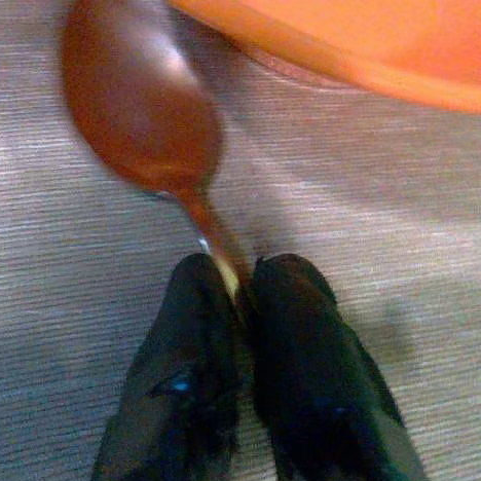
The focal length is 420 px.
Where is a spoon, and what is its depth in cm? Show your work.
Pixel: (146, 108)
Opposite edges: (111, 171), (210, 99)
Size in the image = √((210 − 111)² + (171 − 99)²) = 122 px
True size ≈ 3.3 cm
Distance = focal length × true size / size in the image = 420 × 3.3 / 122 = 11.4 cm
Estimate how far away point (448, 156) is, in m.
0.12
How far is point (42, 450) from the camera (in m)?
0.08
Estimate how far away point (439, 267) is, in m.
0.11
